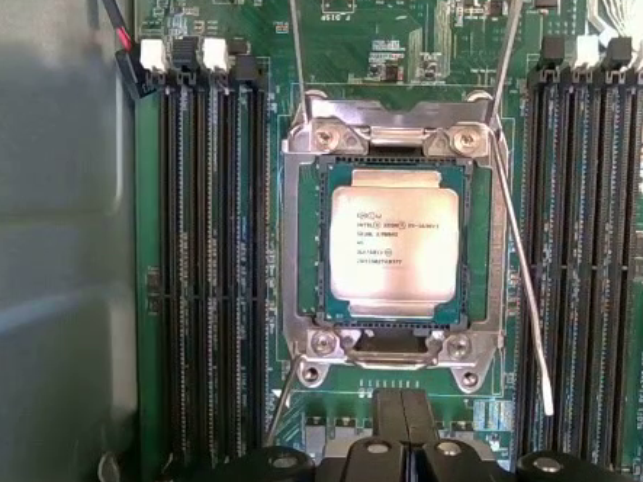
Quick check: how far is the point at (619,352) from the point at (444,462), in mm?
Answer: Approx. 119 millimeters
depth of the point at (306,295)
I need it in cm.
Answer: Approx. 20.1 centimeters
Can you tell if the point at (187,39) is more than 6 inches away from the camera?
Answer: Yes
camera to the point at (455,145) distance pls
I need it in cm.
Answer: Approx. 18.8 centimeters
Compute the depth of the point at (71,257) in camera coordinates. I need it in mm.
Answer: Approx. 172 millimeters
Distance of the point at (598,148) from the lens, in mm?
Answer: Approx. 186 millimeters
